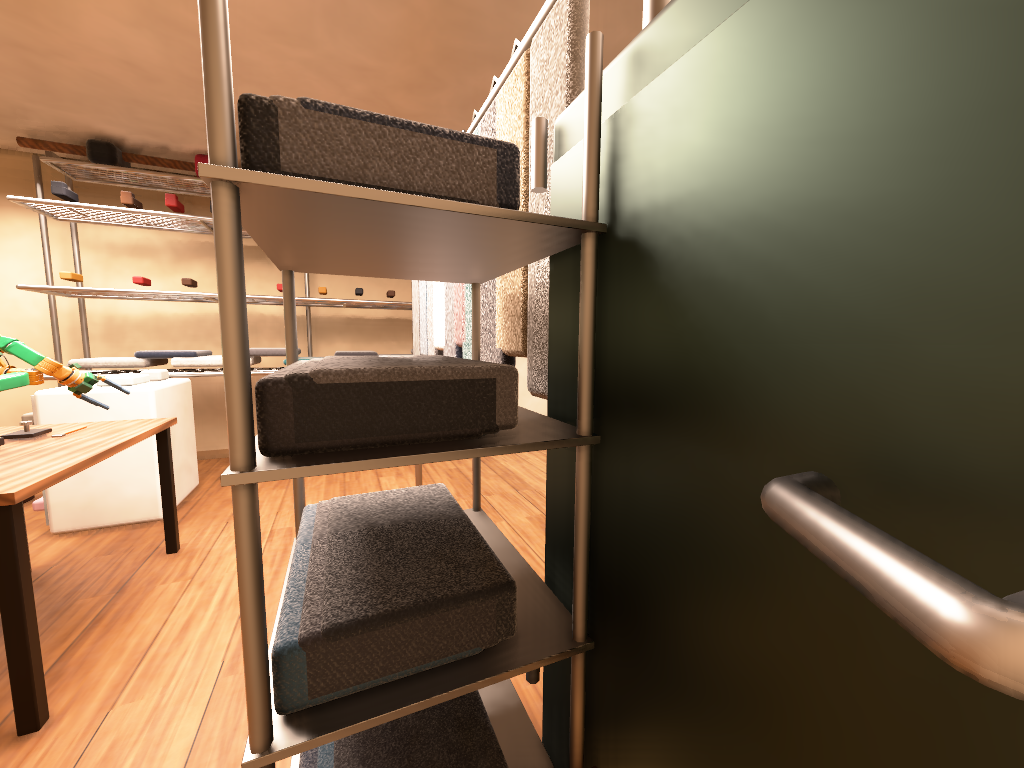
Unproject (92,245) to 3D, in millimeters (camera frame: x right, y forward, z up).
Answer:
(-3658, 3455, 1208)

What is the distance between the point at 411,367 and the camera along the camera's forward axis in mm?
596

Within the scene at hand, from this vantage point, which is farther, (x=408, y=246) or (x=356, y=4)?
(x=356, y=4)

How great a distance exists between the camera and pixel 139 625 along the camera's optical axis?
1637 mm

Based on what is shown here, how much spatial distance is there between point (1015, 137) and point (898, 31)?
127 mm

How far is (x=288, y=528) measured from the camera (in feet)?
8.179

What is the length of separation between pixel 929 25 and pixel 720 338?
27.7 centimetres

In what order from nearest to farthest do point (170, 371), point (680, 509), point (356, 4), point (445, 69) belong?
1. point (680, 509)
2. point (356, 4)
3. point (445, 69)
4. point (170, 371)

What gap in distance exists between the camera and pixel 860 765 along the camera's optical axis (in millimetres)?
346

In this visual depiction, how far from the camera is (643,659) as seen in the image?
59.9 cm

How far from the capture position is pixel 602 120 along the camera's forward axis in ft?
2.217

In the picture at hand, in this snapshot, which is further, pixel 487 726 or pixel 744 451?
pixel 487 726

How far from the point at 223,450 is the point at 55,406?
5.778 feet

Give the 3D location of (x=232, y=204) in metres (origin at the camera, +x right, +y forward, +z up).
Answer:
(-0.319, 0.453, 0.205)

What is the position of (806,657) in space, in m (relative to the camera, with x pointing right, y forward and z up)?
(0.285, 0.384, -0.265)

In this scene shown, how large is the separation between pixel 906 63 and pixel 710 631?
58.1 centimetres

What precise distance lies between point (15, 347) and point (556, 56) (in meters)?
2.025

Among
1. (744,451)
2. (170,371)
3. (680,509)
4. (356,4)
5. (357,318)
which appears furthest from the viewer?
(357,318)

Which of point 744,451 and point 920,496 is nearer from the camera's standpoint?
point 920,496

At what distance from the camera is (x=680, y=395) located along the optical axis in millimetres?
516

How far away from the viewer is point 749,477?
432mm

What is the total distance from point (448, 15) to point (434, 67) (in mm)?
380

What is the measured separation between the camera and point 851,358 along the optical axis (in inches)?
13.44
